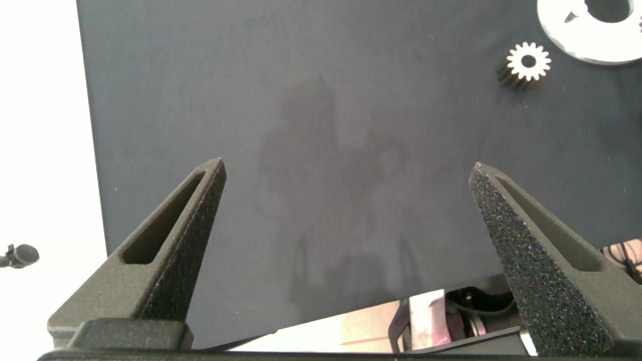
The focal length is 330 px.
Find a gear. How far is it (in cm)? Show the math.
Location: (527, 61)
Edges: (509, 52), (537, 79)
Size in pixels = √((537 - 509)² + (79 - 52)²) = 39 px
Actual size ≈ 4.0 cm
Depth = focal length · actual size / size in pixels = 330 · 4.0 / 39 = 33.8 cm
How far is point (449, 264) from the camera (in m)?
0.327
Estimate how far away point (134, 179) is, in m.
0.369
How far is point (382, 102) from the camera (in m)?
0.363
